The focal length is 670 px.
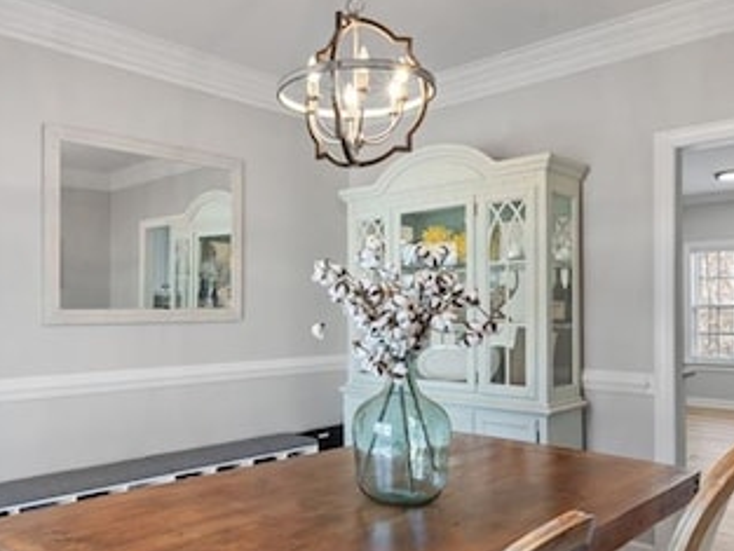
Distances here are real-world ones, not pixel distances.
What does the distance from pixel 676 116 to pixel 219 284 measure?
2.50 m

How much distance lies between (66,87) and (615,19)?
2.73 m

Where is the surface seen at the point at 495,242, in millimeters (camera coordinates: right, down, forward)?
(646, -164, 3630)

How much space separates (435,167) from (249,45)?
47.6 inches

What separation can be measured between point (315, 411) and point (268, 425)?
41 cm

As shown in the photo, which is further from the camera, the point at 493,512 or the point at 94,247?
the point at 94,247

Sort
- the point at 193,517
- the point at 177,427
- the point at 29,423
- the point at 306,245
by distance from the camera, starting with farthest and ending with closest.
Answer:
the point at 306,245 > the point at 177,427 > the point at 29,423 > the point at 193,517

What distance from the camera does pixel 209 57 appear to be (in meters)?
3.70

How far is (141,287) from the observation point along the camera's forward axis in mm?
3420

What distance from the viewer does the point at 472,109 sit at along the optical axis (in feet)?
13.7

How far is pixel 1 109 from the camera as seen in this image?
9.47 feet

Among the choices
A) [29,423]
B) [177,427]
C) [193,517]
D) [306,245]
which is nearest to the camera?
[193,517]

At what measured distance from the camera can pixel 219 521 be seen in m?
1.53

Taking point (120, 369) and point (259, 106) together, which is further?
point (259, 106)

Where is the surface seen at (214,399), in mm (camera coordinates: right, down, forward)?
(-902, 727, 3756)

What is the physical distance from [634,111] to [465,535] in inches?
108

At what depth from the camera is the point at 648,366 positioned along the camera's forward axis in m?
3.51

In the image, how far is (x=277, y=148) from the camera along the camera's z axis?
4.20 meters

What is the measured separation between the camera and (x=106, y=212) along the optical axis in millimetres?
3287

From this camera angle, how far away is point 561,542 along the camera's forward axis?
1.11 m

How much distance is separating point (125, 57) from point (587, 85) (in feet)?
7.95

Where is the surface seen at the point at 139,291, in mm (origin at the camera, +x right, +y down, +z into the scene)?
(-1224, 91, 3407)

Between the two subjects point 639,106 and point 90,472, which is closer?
point 90,472
